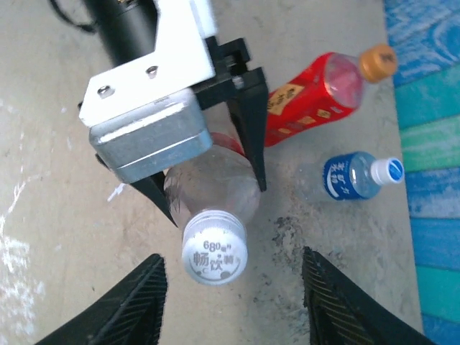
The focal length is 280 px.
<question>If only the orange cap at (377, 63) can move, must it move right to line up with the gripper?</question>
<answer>no</answer>
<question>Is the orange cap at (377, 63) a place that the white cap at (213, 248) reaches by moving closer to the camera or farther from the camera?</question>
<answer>farther</answer>
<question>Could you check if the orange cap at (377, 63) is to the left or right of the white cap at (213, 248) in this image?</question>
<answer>right</answer>
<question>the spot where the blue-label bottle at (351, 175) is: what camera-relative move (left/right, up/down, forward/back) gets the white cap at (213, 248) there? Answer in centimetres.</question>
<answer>right: 15.6 cm, up: 2.8 cm and forward: 22.5 cm</answer>
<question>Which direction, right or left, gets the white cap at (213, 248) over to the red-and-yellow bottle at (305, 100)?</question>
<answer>right</answer>
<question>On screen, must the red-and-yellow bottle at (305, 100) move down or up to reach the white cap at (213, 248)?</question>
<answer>down</answer>
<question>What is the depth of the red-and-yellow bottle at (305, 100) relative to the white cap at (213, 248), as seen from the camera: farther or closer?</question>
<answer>farther</answer>
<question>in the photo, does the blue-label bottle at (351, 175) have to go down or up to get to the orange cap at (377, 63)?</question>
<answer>up</answer>
